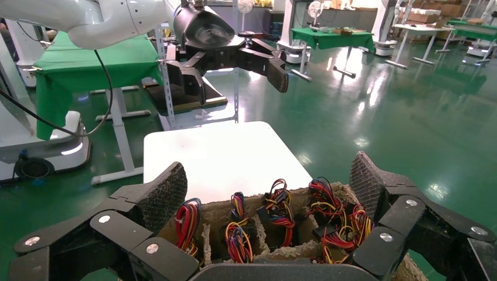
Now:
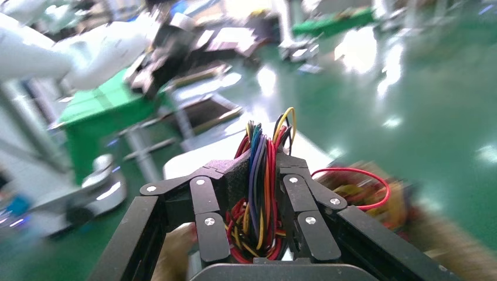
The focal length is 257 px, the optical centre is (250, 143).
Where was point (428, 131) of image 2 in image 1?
[392, 159]
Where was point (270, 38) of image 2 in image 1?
[268, 34]
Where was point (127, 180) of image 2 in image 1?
[90, 142]
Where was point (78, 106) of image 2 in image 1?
[59, 53]
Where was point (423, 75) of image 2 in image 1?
[398, 107]
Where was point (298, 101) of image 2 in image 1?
[282, 103]
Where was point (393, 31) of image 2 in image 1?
[383, 58]
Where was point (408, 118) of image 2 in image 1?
[376, 142]
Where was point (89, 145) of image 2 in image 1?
[64, 98]
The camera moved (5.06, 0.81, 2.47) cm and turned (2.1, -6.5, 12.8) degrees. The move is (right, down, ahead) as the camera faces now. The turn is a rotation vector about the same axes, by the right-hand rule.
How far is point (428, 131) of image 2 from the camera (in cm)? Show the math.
In image 1: (392, 159)
Lens distortion: small
Without the rotation = (392, 159) rotated by (-2.1, 6.5, -12.8) degrees = (434, 132)
Shift in x = 434 − 428 = 6 px, too small to triangulate
Estimated depth ≈ 178.8 cm
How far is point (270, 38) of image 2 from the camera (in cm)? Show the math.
In image 1: (268, 34)
Lens distortion: small
Without the rotation = (268, 34) rotated by (-2.1, 6.5, -12.8) degrees = (273, 39)
Shift in x = 273 − 270 = 3 px, too small to triangulate
Estimated depth ≈ 462.5 cm
